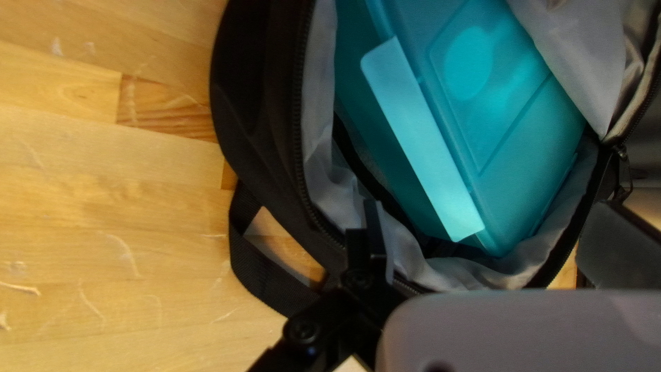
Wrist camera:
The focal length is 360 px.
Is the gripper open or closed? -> It looks open.
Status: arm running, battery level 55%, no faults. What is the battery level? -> 55%.
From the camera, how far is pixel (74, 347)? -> Approx. 18.3 centimetres.
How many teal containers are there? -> There is one teal container.
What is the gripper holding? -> Nothing that can be seen.
